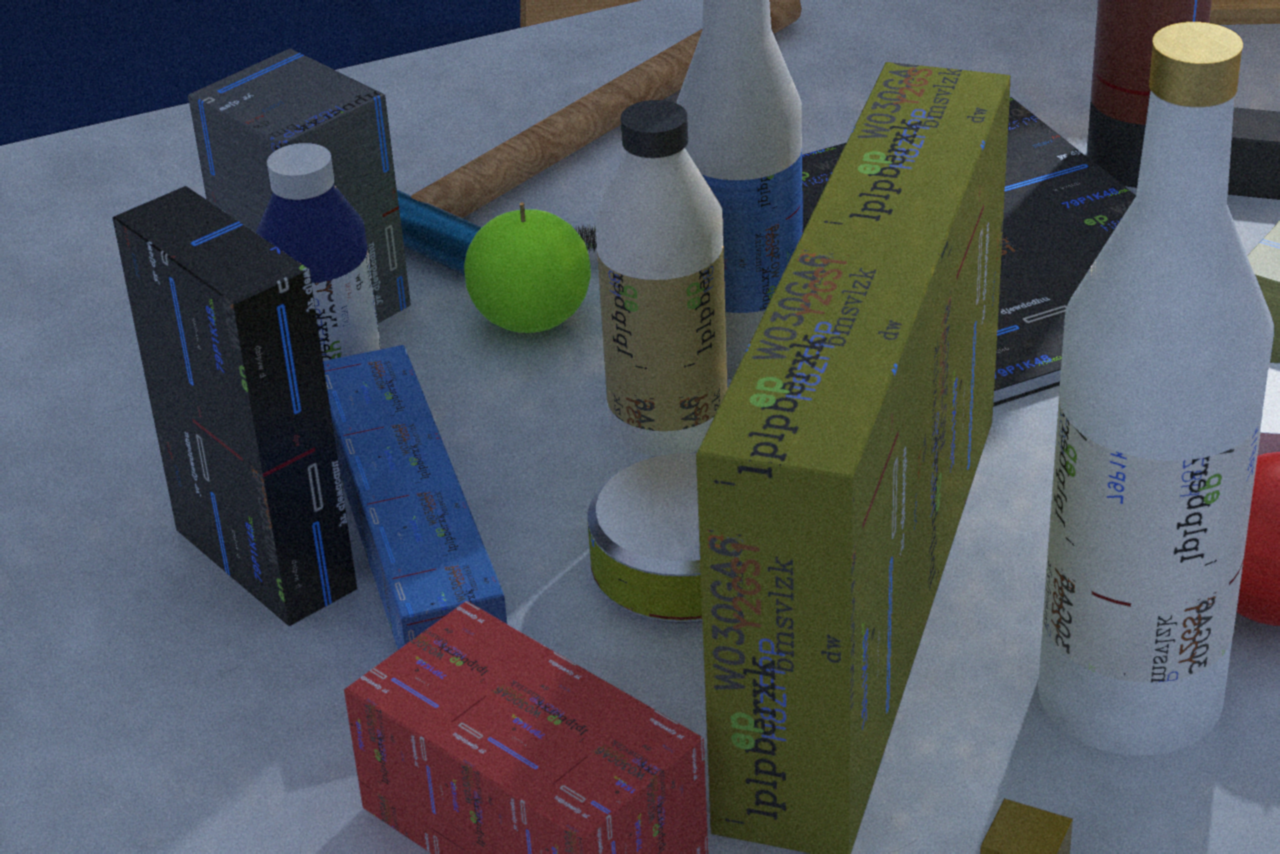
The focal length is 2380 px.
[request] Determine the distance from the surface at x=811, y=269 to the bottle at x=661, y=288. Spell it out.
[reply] One hundred seventy-four millimetres
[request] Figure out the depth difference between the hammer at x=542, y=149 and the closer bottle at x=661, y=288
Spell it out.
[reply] Two hundred sixty-one millimetres
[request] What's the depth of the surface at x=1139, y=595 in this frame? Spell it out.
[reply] Nine hundred fifteen millimetres
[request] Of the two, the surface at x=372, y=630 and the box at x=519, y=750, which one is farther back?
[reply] The surface at x=372, y=630
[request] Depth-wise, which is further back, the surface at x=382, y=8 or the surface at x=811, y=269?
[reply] The surface at x=382, y=8
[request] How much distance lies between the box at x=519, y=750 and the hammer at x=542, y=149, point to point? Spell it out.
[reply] Five hundred thirty-four millimetres
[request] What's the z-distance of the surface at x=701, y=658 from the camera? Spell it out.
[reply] One thousand twenty-three millimetres
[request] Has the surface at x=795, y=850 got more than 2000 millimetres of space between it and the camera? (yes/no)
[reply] No
